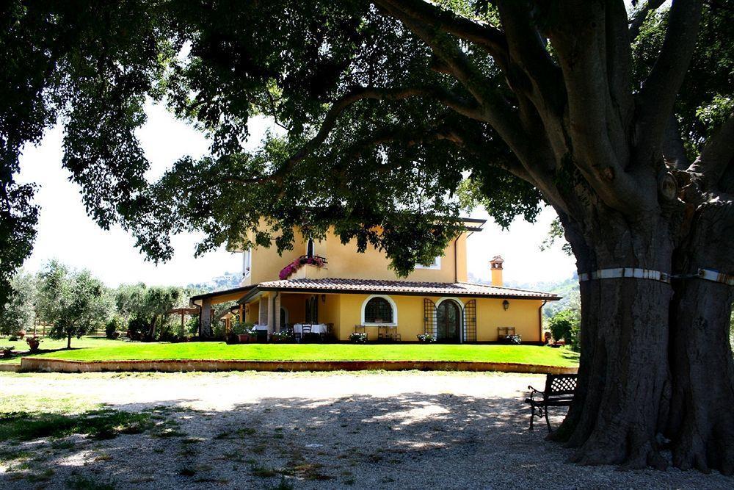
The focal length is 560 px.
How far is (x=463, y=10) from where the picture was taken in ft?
36.4

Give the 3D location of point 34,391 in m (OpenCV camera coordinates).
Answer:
(-7.49, 3.30, 12.52)

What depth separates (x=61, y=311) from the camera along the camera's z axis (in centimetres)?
2945

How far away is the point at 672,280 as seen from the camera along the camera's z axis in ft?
22.5

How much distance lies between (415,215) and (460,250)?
631 inches

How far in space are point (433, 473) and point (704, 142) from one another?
333 inches

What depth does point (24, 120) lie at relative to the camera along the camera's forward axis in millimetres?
6930

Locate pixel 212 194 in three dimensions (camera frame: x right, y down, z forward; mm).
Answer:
(-3159, -1035, 11383)

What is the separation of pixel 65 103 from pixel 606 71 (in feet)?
26.3

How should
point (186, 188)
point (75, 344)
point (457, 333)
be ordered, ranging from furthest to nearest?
point (75, 344) → point (457, 333) → point (186, 188)

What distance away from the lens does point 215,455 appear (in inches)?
256

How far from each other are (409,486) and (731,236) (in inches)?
192

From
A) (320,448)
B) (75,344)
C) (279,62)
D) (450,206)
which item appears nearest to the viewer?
(320,448)

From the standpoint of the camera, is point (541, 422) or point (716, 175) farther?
point (541, 422)

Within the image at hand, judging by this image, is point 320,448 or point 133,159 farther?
point 133,159

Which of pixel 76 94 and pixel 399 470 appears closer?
pixel 399 470

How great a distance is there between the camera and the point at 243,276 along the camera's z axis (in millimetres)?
34906

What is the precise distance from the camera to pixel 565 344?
2897cm

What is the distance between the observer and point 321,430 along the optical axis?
8.37 meters

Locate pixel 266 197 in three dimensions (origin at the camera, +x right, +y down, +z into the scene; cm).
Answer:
(-218, -103, 1205)

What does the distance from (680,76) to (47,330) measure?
66008mm

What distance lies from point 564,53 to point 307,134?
27.5 feet

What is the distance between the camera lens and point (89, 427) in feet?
26.0
